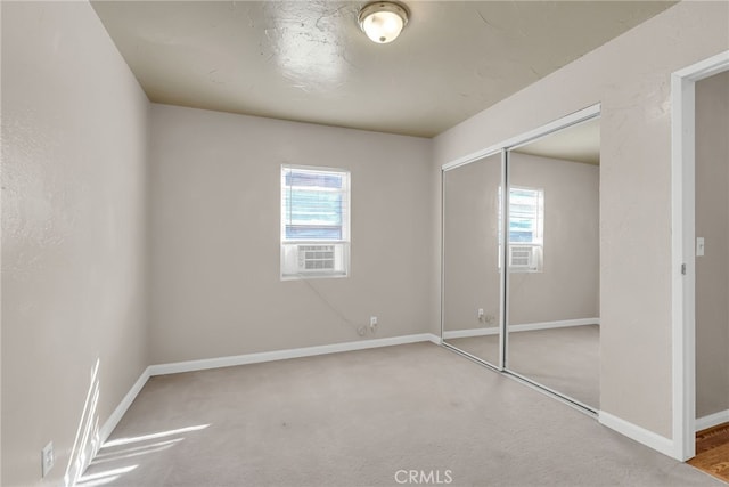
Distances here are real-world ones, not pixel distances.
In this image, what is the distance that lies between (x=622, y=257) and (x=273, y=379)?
9.71ft

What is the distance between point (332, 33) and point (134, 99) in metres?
1.79

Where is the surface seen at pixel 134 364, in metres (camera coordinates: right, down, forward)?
(-1.90, 1.00, 3.08)

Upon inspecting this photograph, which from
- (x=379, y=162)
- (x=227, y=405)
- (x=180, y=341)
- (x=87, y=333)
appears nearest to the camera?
(x=87, y=333)

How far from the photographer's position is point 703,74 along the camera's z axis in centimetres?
207

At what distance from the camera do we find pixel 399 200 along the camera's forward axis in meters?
4.61

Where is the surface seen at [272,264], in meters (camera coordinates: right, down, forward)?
(-0.99, 0.22, 4.00)

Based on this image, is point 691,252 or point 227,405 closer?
point 691,252

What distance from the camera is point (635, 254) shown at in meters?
2.37

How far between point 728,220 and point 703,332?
79 cm

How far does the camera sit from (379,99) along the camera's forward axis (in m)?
3.51

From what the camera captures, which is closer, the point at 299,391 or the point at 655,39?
the point at 655,39

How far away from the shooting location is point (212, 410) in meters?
2.78

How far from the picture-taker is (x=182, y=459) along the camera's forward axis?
213cm

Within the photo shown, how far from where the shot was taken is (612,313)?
2.52 meters

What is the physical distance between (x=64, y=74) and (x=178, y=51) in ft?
3.36

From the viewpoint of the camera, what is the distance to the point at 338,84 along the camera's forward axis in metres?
3.18

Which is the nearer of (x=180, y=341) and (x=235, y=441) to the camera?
(x=235, y=441)

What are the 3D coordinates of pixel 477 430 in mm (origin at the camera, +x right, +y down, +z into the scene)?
(748, 1232, 2447)

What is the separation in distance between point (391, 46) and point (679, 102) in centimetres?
177

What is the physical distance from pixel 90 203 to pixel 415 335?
12.0 feet

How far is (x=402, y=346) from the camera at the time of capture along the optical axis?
4.50 meters

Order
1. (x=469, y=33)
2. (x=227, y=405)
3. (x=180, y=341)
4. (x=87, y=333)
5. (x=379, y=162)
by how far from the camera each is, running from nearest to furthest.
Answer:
(x=87, y=333) < (x=469, y=33) < (x=227, y=405) < (x=180, y=341) < (x=379, y=162)
